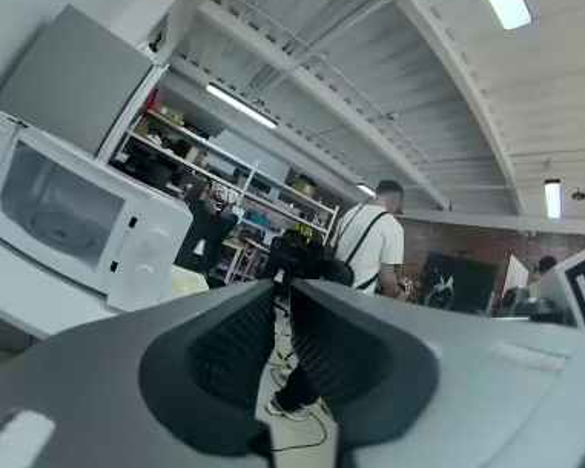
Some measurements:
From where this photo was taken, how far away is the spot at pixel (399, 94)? 2.06 m
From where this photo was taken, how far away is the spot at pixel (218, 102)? 3.37 m
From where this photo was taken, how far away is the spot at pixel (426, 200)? 4.22 m
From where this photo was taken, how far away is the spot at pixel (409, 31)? 1.28 m
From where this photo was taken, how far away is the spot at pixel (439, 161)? 3.05 m
